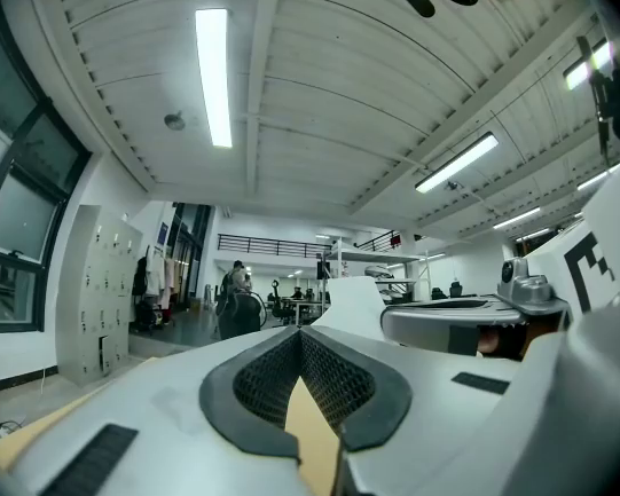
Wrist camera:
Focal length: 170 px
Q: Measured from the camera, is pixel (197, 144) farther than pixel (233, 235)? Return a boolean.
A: false
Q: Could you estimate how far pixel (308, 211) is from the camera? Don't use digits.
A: three hundred three centimetres
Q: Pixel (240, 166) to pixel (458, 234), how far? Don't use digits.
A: five hundred fifty-six centimetres
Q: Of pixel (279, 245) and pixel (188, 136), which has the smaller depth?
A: pixel (188, 136)
